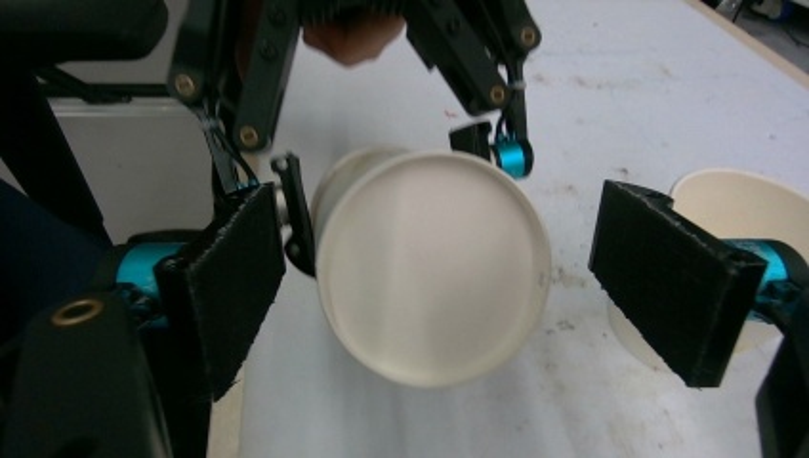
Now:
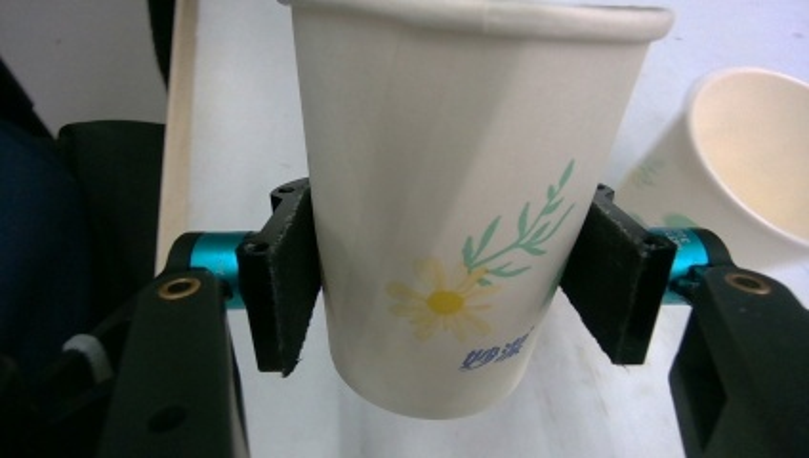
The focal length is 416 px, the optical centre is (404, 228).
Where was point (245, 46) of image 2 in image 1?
hidden
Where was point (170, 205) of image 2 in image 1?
hidden
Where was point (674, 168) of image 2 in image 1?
hidden
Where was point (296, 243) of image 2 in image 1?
on the gripper
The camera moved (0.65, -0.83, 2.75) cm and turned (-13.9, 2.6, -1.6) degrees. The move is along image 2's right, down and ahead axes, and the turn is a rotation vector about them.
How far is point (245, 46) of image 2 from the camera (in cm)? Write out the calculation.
Match in image 1: hidden, so can't triangulate
Estimated depth ~ 23.5 cm
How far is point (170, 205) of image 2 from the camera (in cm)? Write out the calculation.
Match in image 1: hidden, so can't triangulate
Estimated depth ~ 18.8 cm
